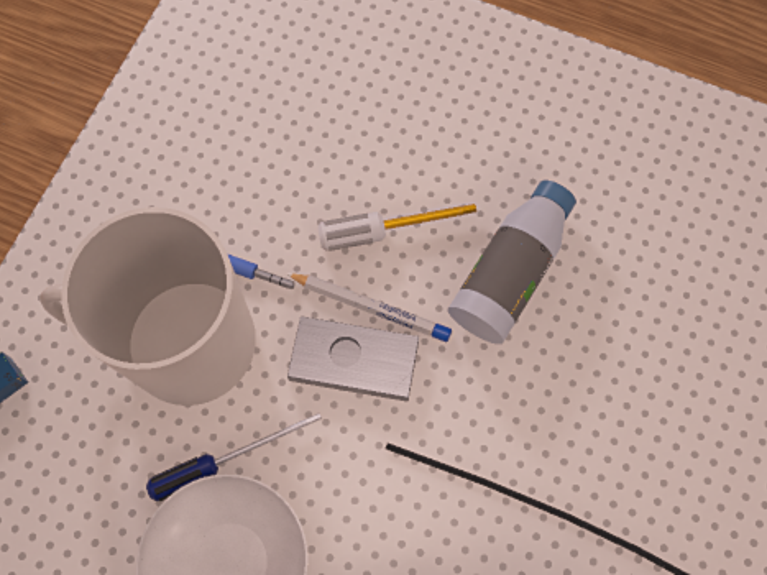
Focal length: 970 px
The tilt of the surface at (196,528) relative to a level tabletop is 23°.
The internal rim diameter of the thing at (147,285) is 9.2 cm.
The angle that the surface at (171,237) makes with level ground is 88°.
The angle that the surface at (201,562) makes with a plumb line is 90°.
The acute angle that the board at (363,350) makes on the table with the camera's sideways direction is 10°.
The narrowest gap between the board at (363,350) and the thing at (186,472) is 1.9 cm.
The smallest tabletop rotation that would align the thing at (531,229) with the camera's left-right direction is 58°.
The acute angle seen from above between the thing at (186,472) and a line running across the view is 24°.
